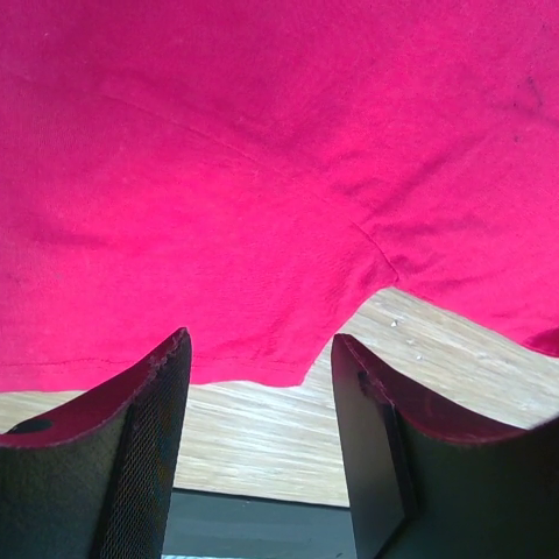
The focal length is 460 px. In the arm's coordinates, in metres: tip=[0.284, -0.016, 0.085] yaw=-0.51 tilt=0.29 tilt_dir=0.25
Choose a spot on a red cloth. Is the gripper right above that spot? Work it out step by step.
Red cloth: pixel (225, 169)
Going straight down, the gripper lands at: (230, 223)
Offset right in the image ≈ -0.002 m
Offset up in the image ≈ 0.026 m
Image right, in the arm's axes = (cos(yaw), sin(yaw)) = (cos(-0.51), sin(-0.51)) = (0.873, -0.488)
Image up, in the arm's axes = (-sin(yaw), cos(yaw)) = (0.488, 0.873)
Move = offset right × image right + offset up × image up = -0.002 × (0.873, -0.488) + 0.026 × (0.488, 0.873) = (0.011, 0.024) m
New position = tip + move = (0.284, -0.016) + (0.011, 0.024) = (0.295, 0.008) m
Distance to move = √(0.011² + 0.024²) = 0.026 m
Lined up (within 0.02 m)? 0.026 ≥ 0.02, so no
